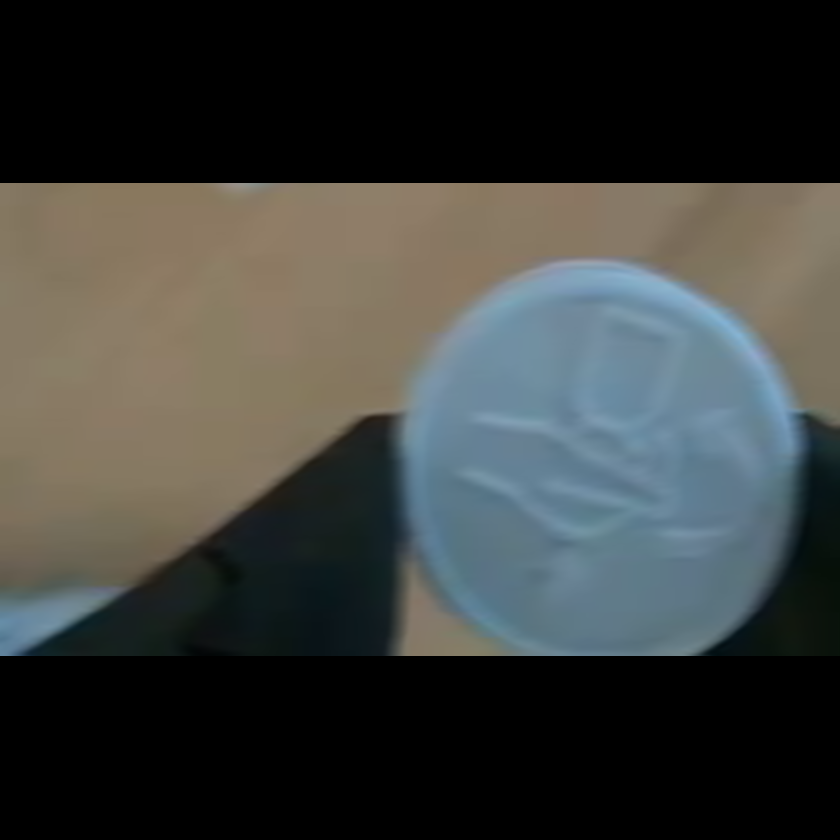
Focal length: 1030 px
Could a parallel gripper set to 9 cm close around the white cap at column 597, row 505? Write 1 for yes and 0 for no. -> 1
